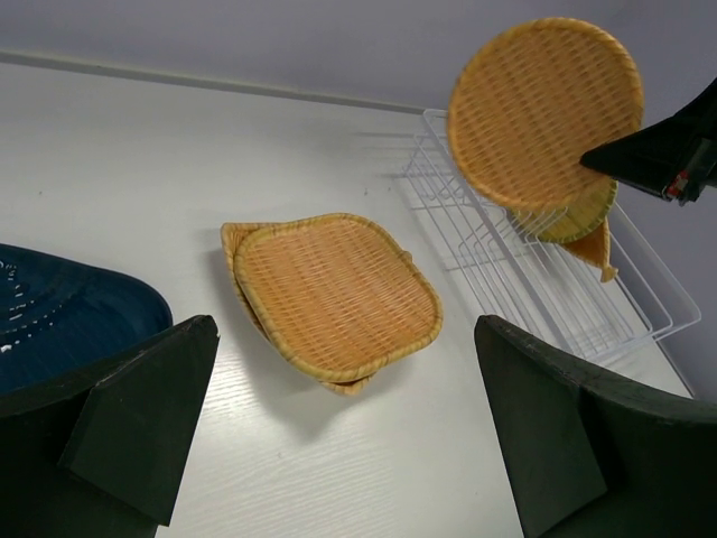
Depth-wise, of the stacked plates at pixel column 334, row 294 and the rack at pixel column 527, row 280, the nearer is the stacked plates.
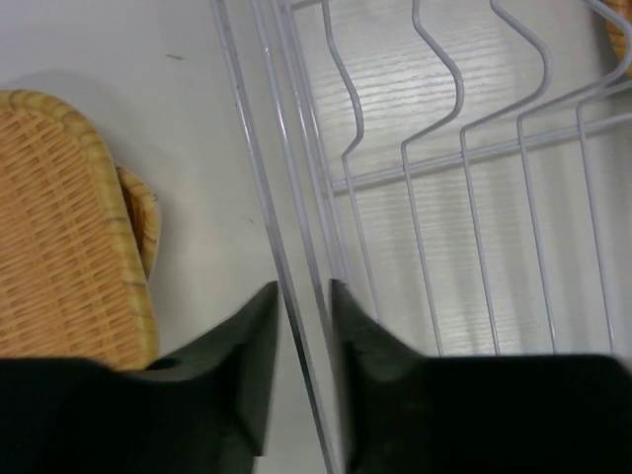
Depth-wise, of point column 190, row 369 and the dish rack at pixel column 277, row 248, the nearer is point column 190, row 369.
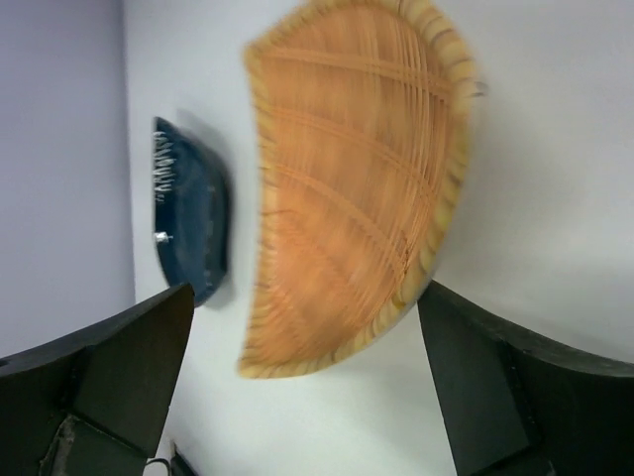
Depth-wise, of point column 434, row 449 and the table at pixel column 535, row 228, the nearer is the table at pixel column 535, row 228.
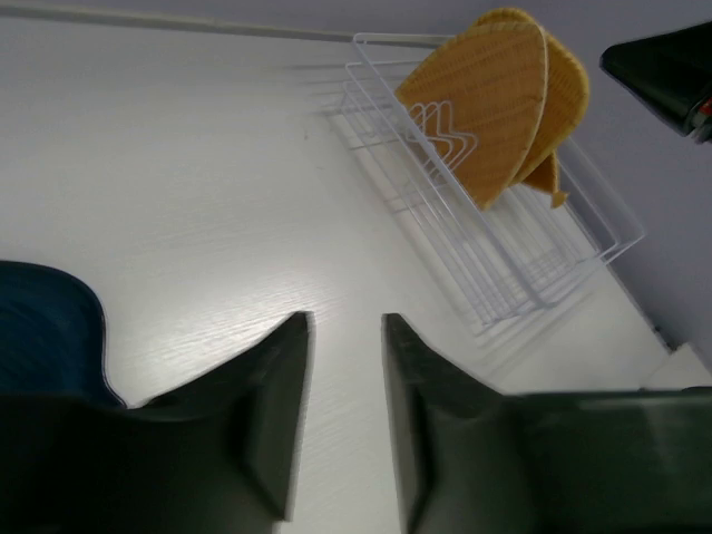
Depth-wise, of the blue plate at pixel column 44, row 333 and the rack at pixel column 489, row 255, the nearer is the blue plate.
